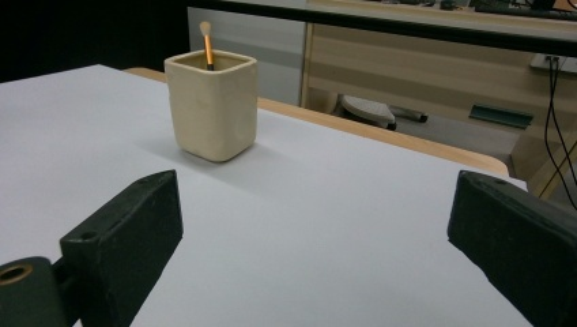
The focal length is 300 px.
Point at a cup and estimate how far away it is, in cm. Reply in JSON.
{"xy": [212, 104], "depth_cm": 29.5}
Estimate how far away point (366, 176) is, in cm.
33.9
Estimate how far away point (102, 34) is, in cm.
130.9
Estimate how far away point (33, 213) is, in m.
0.256
